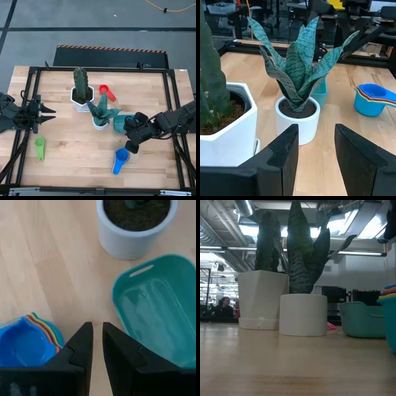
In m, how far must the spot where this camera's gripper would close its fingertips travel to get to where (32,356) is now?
0.15

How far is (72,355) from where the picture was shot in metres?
0.06

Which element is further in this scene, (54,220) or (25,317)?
(54,220)

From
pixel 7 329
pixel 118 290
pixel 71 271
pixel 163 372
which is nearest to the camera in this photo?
pixel 163 372

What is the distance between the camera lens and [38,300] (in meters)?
0.27

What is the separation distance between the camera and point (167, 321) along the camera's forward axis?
0.26 metres

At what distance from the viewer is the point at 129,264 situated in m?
0.28

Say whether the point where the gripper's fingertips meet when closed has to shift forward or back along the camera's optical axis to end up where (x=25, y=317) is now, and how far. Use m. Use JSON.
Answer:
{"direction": "forward", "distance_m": 0.091}

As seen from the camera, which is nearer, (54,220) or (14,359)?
(14,359)

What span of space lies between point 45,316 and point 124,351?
21.4 cm

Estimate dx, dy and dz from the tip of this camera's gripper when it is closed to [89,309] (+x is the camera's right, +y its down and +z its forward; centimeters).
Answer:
(-1.3, 0.0, 15.7)

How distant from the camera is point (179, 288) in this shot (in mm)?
254

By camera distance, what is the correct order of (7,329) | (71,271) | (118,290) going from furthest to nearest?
1. (71,271)
2. (118,290)
3. (7,329)

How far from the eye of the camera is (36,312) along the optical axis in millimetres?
266

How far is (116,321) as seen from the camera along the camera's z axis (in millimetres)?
264

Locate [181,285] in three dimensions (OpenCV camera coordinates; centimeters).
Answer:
(11.0, -1.7, 24.9)

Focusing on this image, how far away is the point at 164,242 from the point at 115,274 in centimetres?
9.0

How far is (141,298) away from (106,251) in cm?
8.9

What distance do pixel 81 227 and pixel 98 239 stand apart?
0.04 m

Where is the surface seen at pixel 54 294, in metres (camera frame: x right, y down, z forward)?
(-0.068, -0.006, 0.270)

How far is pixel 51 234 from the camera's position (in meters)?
0.29

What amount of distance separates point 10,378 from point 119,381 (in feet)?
0.18

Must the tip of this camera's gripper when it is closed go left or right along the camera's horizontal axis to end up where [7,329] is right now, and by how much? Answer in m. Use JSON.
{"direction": "left", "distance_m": 0.104}

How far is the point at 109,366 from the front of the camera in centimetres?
9.1

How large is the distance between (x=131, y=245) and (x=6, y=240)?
206mm

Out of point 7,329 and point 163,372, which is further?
point 7,329

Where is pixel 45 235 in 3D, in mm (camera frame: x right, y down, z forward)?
(-86, -103, 285)
